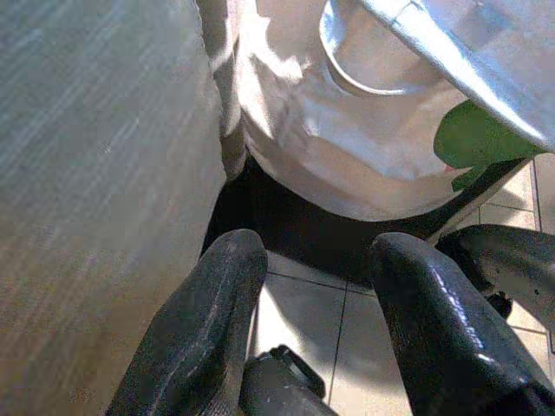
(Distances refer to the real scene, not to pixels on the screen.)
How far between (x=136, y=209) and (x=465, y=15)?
17.6 centimetres

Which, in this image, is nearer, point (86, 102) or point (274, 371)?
point (86, 102)

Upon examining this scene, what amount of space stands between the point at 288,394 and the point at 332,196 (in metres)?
0.202

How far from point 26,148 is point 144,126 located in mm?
48

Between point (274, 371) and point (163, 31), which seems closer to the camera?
point (163, 31)

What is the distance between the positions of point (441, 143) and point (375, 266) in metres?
0.187

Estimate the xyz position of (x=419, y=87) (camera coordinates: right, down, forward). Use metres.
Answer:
(0.084, -0.076, 0.210)

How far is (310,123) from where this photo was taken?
29.3 centimetres

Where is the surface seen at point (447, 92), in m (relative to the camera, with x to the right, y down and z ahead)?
(0.100, -0.072, 0.209)

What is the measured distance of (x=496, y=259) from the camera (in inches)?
15.55

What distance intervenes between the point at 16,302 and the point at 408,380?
0.090 metres

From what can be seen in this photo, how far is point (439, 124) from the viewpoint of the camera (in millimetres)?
238

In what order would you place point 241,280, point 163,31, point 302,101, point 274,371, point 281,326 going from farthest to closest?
point 281,326, point 274,371, point 302,101, point 163,31, point 241,280

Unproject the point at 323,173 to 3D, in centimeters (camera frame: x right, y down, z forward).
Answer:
(4.3, -3.8, 34.8)

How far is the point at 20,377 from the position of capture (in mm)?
83

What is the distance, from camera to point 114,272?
0.116 m

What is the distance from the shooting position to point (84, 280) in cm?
10.1

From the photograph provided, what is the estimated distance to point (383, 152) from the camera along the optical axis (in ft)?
0.919

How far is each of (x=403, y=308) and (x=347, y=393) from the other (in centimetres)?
66.1

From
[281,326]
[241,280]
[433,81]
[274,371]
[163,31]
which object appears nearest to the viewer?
[241,280]

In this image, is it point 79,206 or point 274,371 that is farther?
point 274,371

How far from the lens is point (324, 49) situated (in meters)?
0.226

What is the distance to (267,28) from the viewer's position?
0.903 feet
